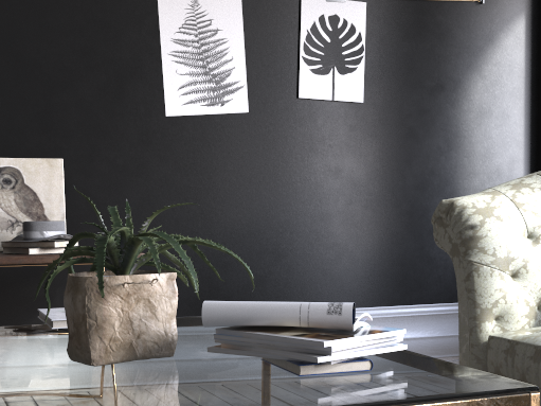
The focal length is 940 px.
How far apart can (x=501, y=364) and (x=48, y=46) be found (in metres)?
2.82

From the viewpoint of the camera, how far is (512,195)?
12.4 feet

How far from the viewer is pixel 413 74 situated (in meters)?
5.60

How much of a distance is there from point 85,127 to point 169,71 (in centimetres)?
54

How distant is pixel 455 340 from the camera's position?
5.64 metres

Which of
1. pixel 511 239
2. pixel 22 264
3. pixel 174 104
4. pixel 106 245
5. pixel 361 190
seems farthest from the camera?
pixel 361 190

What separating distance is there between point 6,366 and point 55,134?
117 inches

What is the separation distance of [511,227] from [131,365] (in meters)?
2.07

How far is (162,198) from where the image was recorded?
16.6 feet

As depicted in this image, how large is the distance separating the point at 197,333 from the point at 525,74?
3.96 m

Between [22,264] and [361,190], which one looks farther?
[361,190]

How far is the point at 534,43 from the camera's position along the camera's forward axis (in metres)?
5.90

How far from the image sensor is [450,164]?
5.68 meters

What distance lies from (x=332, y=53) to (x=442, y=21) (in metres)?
0.76

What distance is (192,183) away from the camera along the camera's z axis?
202 inches

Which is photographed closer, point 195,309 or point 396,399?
point 396,399

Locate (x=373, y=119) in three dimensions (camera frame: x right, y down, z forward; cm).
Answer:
(60, -48, 551)

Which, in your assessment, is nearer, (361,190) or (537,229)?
(537,229)

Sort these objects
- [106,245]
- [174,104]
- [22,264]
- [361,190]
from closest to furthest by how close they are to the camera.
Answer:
[106,245], [22,264], [174,104], [361,190]

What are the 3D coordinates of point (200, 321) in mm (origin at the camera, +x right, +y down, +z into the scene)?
(-209, 356, 2808)

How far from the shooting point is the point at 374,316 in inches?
215

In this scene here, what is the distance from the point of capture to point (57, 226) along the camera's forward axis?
168 inches

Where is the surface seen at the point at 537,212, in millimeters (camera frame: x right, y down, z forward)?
(1068, 37, 3719)
